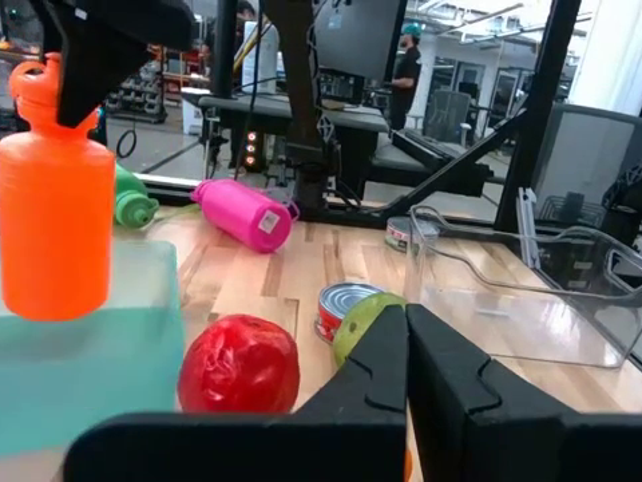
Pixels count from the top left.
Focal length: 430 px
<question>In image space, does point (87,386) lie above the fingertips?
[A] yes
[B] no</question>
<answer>B</answer>
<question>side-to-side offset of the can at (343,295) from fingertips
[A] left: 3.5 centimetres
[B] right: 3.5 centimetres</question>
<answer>A</answer>
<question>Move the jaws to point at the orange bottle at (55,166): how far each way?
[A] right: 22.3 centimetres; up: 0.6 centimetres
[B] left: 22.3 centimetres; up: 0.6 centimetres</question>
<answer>B</answer>
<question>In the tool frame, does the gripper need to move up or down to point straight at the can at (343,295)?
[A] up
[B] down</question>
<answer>B</answer>
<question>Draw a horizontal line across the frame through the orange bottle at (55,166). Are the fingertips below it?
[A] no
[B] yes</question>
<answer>B</answer>
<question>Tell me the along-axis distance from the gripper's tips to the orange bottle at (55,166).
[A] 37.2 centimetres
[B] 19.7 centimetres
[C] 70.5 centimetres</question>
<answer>B</answer>
